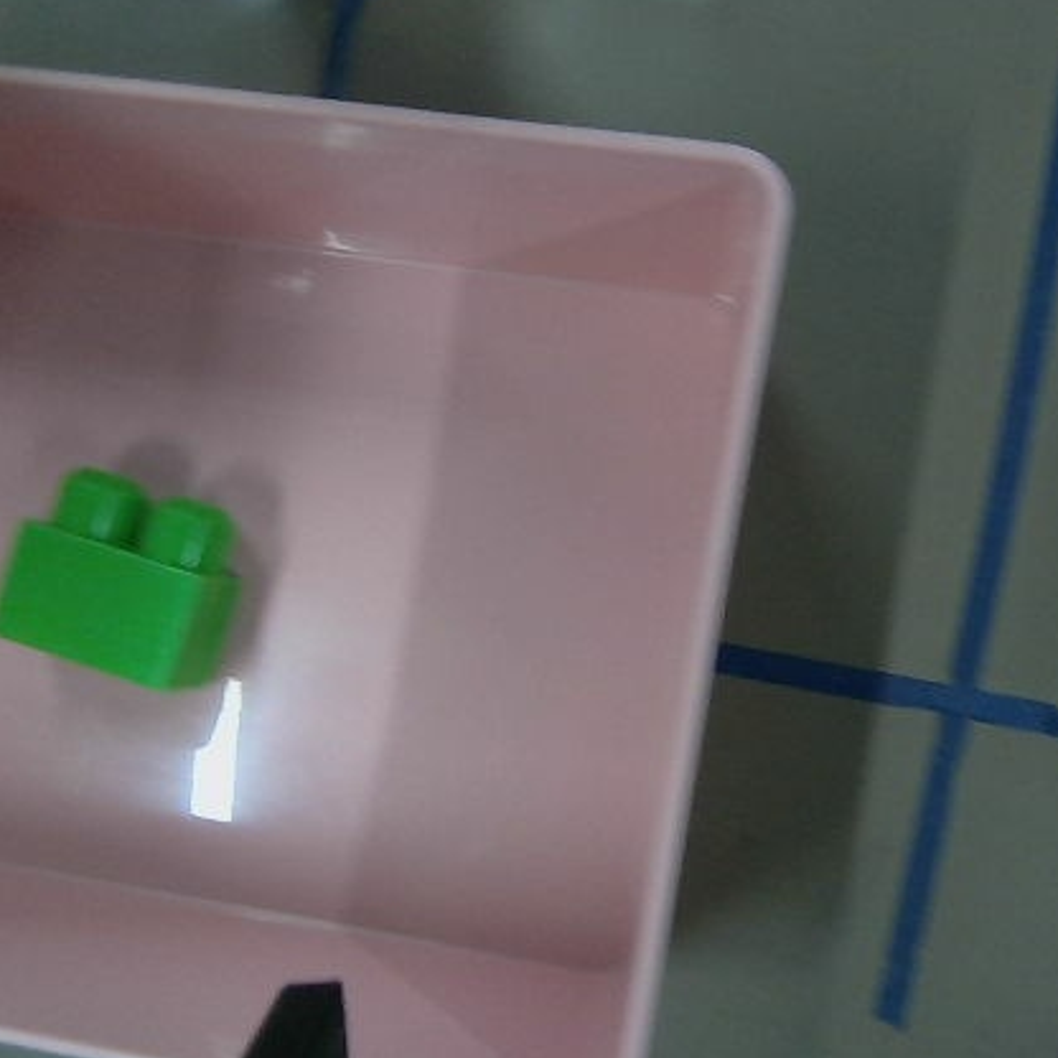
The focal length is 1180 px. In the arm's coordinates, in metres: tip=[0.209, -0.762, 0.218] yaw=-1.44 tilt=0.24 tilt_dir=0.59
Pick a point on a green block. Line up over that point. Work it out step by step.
Green block: pixel (118, 588)
Going straight down, the gripper lands at: (729, 828)
Error right in the picture ≈ -0.181 m
Error up in the picture ≈ 0.078 m
Picture right, in the arm's axes = (cos(yaw), sin(yaw)) = (cos(-1.44), sin(-1.44)) = (0.130, -0.991)
Picture up, in the arm's axes = (-sin(yaw), cos(yaw)) = (0.991, 0.130)
Move = error right × picture right + error up × picture up = -0.181 × (0.130, -0.991) + 0.078 × (0.991, 0.130) = (0.054, 0.190) m
Goal = tip + move = (0.209, -0.762) + (0.054, 0.190) = (0.263, -0.572) m
Distance to move = √(0.054² + 0.190²) = 0.198 m
Lined up before the move (within 0.02 m)? 0.198 ≥ 0.02, so no
